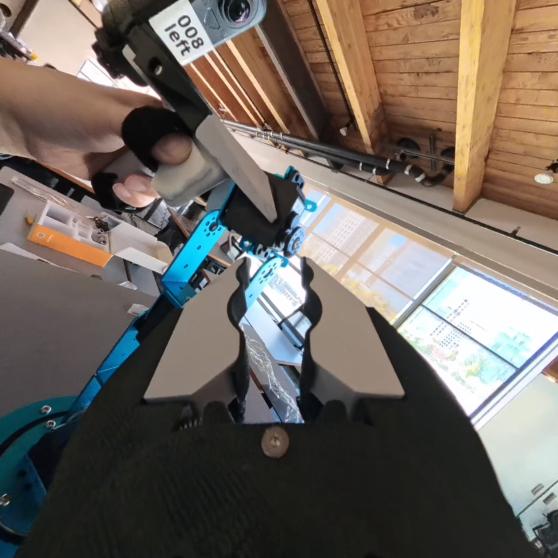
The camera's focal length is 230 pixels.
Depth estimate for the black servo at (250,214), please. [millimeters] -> 141 mm
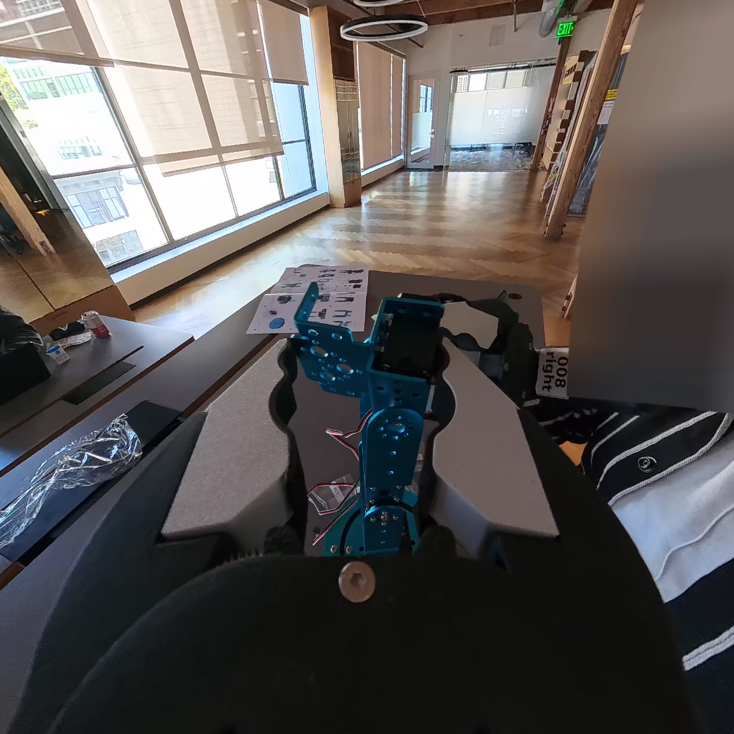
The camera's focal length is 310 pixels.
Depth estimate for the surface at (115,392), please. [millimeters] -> 1203 mm
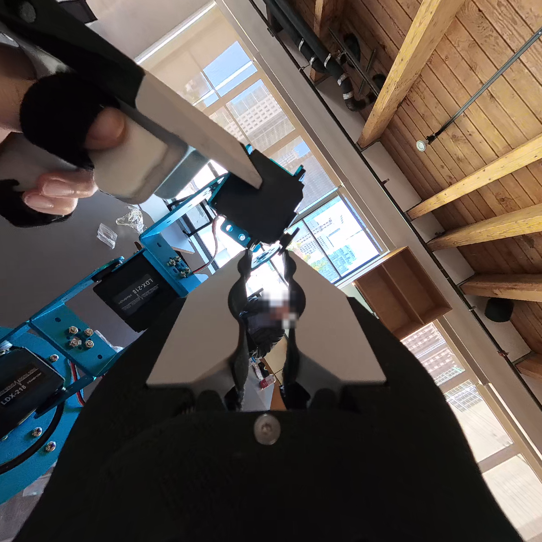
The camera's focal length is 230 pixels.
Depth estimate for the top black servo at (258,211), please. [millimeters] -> 127 mm
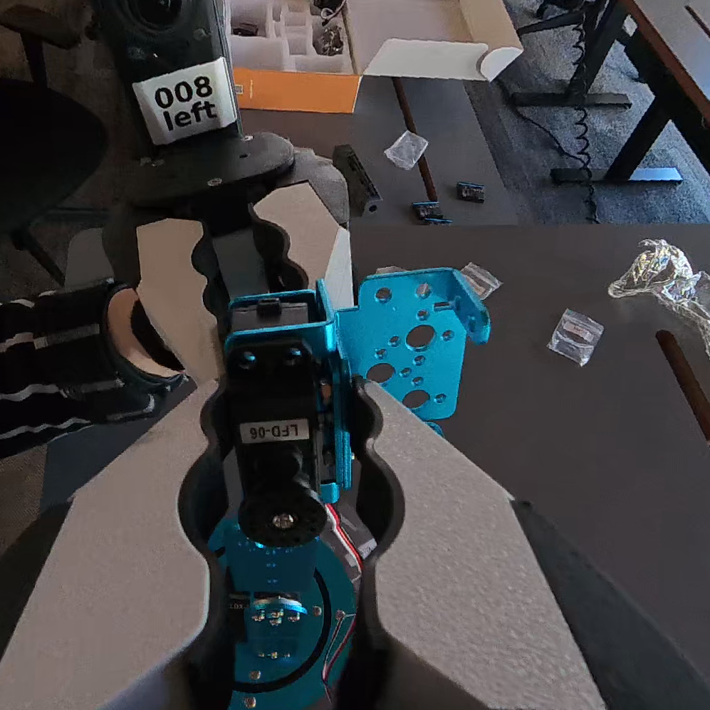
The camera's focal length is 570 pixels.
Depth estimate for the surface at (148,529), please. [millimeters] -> 83 mm
